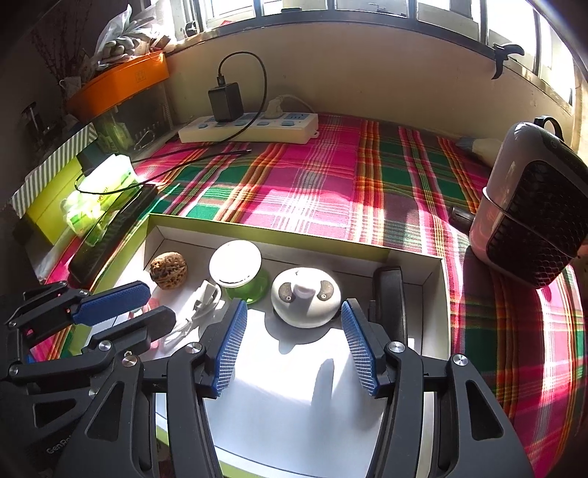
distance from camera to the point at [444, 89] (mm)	254
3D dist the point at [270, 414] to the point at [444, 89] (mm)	487
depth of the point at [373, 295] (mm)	130
